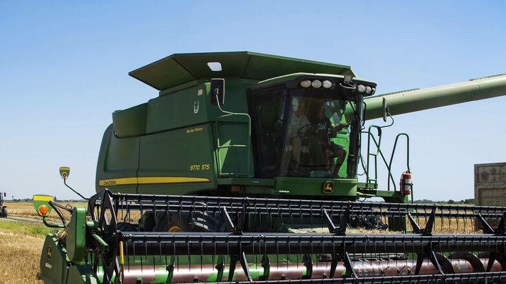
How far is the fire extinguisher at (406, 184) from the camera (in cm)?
663.3
